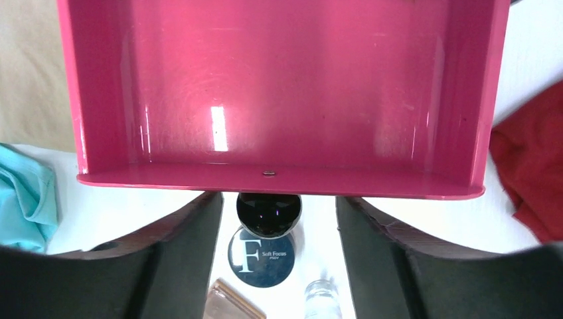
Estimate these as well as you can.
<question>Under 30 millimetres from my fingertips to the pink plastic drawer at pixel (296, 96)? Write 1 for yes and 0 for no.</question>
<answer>0</answer>
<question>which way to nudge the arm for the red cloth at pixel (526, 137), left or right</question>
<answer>right</answer>
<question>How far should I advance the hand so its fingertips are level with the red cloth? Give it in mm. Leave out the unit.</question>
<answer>80</answer>
